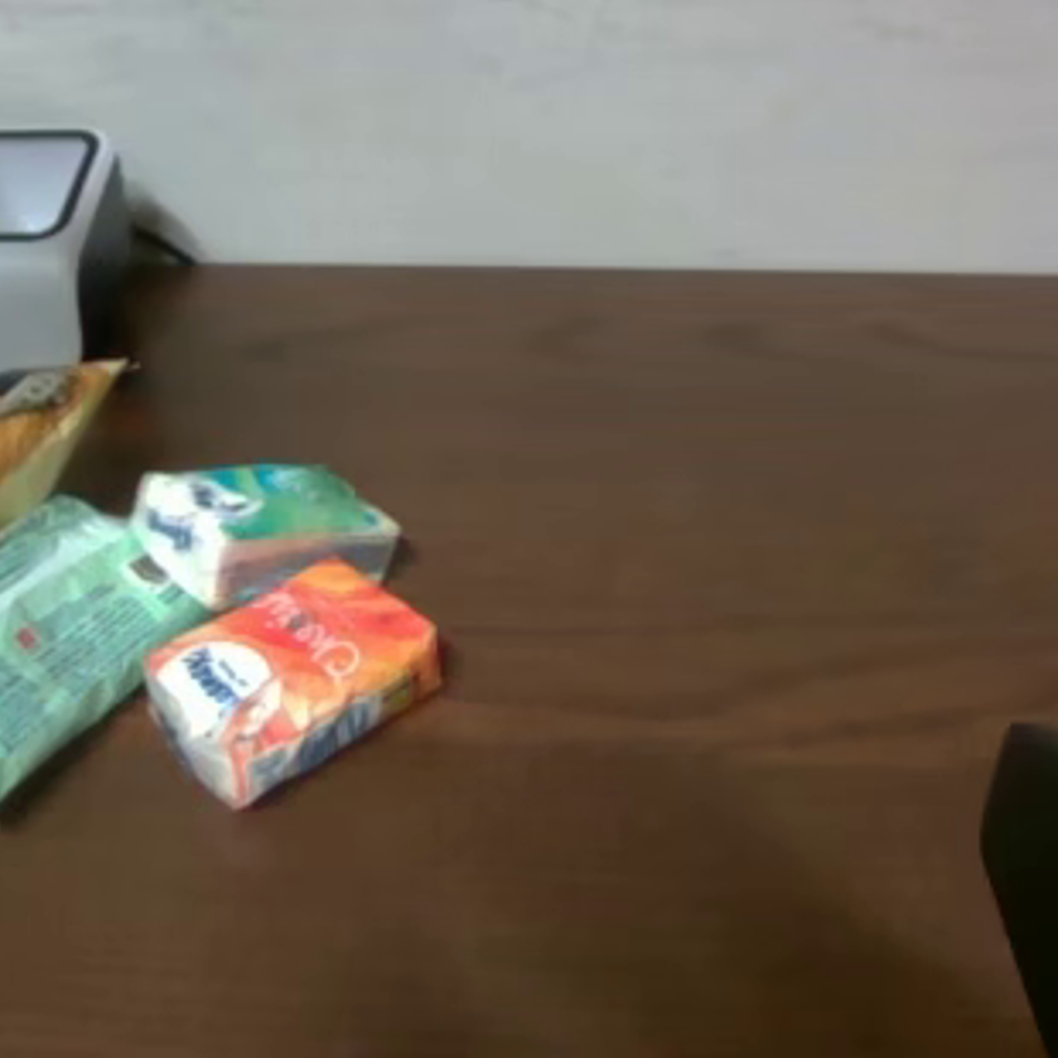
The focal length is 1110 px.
Q: Which way should the teal pack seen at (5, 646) slide to reach the nearer side edge of the photo, right or left?
A: left
Q: Suppose the teal pack gets flicked horizontally so it crosses the whole picture before leaving. Does it go right or left?
A: right
